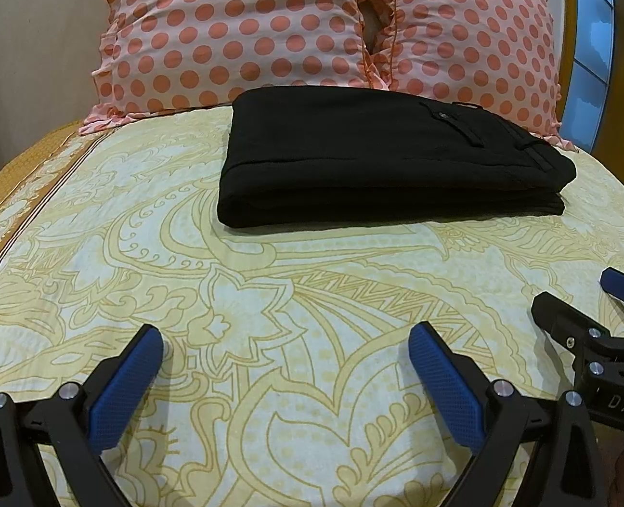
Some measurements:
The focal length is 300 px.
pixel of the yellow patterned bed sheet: <240, 307>
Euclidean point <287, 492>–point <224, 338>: 0.07 meters
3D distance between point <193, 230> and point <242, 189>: 0.04 meters
